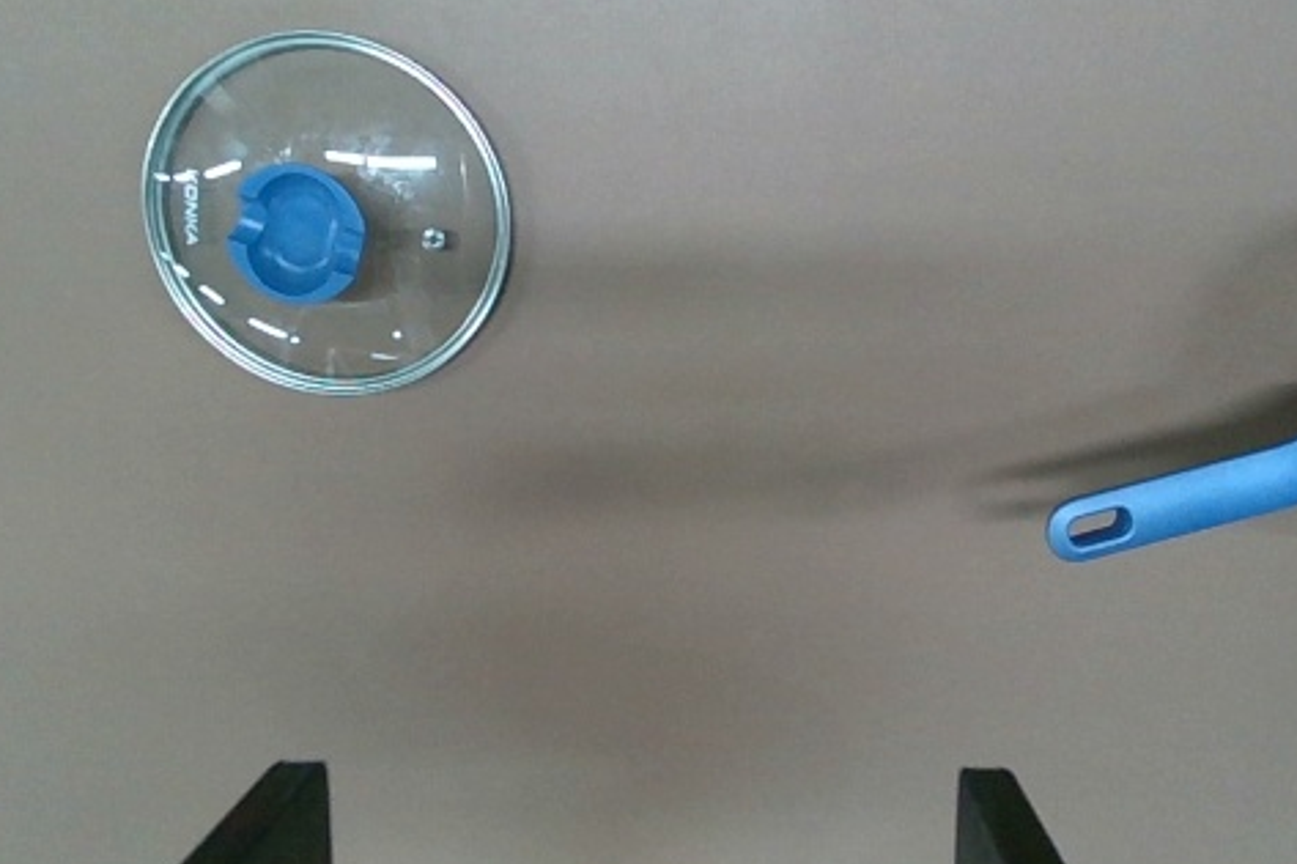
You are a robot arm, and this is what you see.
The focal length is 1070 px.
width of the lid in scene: 6.7 inches.
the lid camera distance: 18.1 inches.
